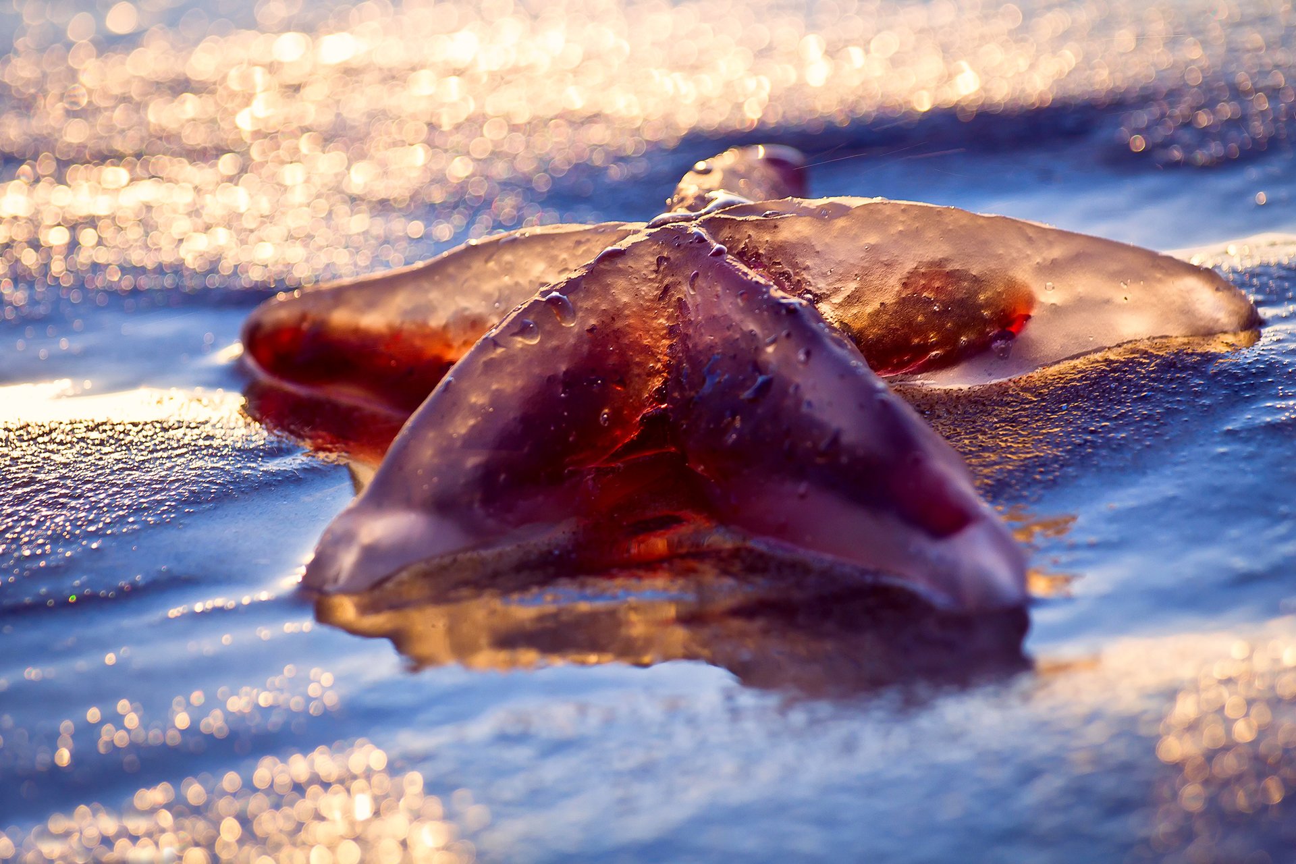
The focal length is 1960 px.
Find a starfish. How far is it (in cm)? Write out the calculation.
Position in the image: (703, 380)
Edge pixels: (267, 411), (1255, 318)
Span in pixels = √((1255 - 267)² + (411 - 318)²) = 992 px
True span ≈ 10.0 cm
Distance from the camera = focal length · true span / span in pixels = 1960 · 10.0 / 992 = 19.8 cm
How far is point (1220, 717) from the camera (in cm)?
16.2
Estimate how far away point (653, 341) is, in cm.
20.0
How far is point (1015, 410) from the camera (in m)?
0.212
